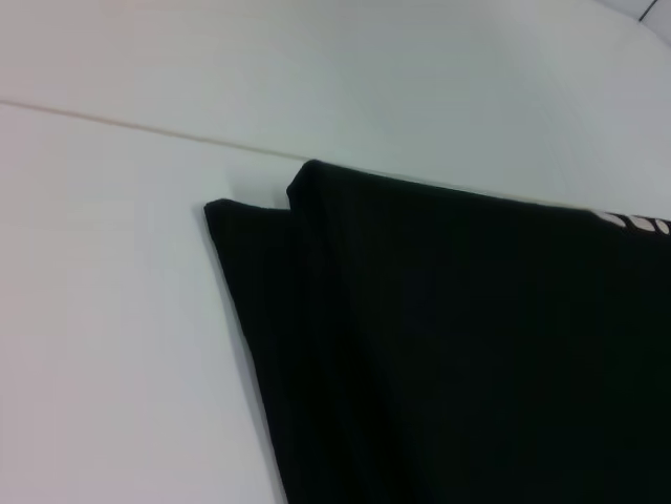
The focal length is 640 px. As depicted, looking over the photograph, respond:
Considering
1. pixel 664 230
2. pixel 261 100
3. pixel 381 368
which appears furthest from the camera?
pixel 664 230

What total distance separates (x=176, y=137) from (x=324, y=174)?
0.083 meters

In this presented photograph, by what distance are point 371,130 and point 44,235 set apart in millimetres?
243

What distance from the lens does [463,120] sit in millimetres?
520

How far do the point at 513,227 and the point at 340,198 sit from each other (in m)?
0.145

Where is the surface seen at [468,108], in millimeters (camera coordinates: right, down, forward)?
(118, -124, 540)

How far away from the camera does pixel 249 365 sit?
0.855ft

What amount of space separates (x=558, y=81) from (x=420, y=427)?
544mm

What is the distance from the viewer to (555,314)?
370mm

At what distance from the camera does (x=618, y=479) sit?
0.299 metres

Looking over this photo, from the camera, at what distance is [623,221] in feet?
1.626

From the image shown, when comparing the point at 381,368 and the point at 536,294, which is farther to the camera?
the point at 536,294

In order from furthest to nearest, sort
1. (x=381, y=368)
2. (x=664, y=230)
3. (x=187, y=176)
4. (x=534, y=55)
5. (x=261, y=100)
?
(x=534, y=55)
(x=664, y=230)
(x=261, y=100)
(x=187, y=176)
(x=381, y=368)

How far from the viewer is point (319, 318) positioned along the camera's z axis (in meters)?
0.287

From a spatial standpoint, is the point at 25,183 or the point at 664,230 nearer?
the point at 25,183

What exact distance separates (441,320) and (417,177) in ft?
0.432

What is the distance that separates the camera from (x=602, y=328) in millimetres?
381

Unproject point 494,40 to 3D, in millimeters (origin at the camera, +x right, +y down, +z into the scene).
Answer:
(181, -235, 701)

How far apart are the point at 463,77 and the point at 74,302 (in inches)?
17.49

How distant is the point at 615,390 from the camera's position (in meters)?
0.347

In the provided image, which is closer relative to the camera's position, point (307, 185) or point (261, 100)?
point (307, 185)

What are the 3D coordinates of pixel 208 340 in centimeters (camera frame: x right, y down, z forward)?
(-4.9, 3.4, 26.0)

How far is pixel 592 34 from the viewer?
2.968 ft
